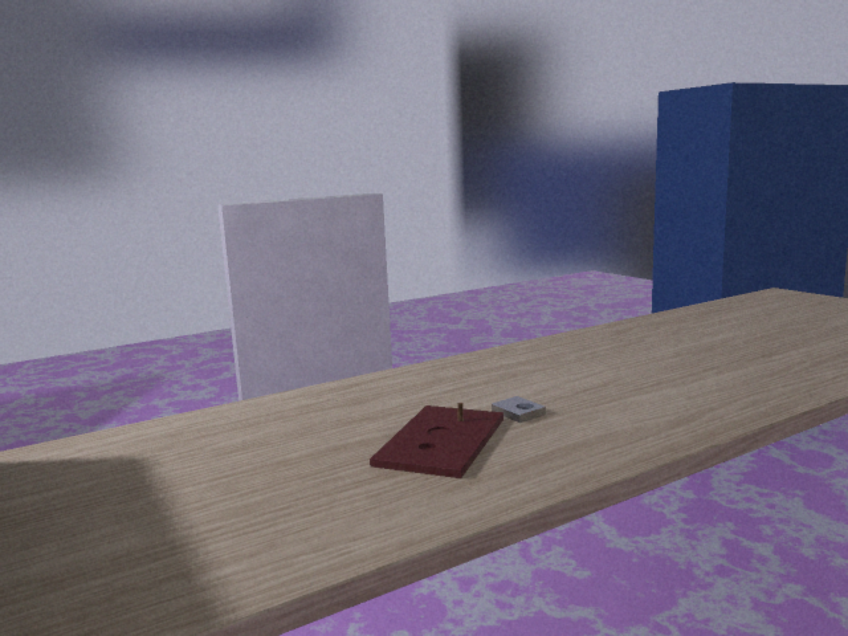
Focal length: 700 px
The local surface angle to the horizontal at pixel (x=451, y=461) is 1°.
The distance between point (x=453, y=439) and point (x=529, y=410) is 0.15 m.
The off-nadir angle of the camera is 77°.
